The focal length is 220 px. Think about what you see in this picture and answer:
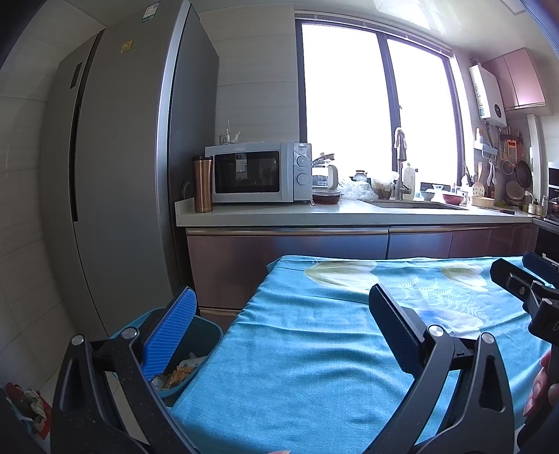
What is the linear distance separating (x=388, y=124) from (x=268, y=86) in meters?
0.843

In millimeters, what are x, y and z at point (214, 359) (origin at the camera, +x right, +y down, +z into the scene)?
(-78, 153, 205)

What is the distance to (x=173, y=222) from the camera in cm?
67.1

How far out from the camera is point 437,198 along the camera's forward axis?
1.137m

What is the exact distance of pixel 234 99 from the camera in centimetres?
110.0

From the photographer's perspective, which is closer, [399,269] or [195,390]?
[195,390]

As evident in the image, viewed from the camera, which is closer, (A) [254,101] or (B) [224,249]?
(B) [224,249]

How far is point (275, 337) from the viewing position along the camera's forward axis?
0.248m

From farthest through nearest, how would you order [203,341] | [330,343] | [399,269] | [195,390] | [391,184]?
1. [391,184]
2. [399,269]
3. [203,341]
4. [330,343]
5. [195,390]

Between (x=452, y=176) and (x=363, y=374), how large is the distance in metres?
1.838

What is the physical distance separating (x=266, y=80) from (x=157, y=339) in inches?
53.96

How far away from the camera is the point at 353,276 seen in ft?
1.363

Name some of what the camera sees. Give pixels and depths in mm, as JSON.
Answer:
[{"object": "counter", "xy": [349, 215], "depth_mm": 684}, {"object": "microwave", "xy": [258, 172], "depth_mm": 838}, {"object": "copper tumbler", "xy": [202, 183], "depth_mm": 706}, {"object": "teal trash bin", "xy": [206, 331], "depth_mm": 348}, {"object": "tall grey fridge", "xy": [115, 174], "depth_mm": 555}]

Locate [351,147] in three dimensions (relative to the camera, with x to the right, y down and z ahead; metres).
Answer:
(0.451, -0.510, 1.276)

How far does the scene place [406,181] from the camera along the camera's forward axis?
1129 millimetres

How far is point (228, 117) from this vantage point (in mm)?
1123

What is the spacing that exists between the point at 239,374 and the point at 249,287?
1.837ft

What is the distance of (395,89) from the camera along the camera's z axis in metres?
1.173
